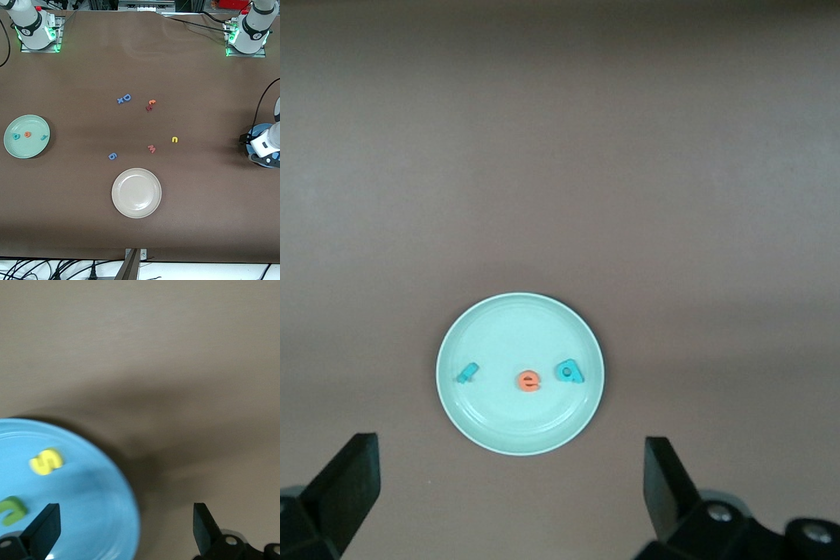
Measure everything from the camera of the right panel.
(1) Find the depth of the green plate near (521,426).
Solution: 558 millimeters.
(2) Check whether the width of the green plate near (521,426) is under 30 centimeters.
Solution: Yes.
